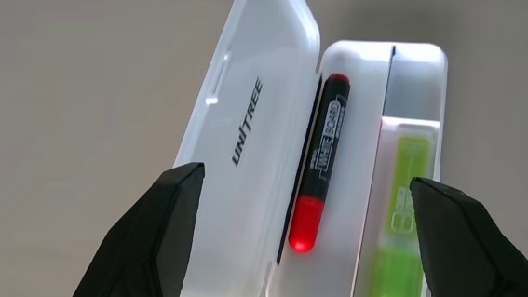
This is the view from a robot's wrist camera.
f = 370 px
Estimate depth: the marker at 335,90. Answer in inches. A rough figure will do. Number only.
10
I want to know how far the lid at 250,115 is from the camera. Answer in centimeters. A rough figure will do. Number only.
21
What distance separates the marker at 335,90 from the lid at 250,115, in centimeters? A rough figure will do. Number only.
7
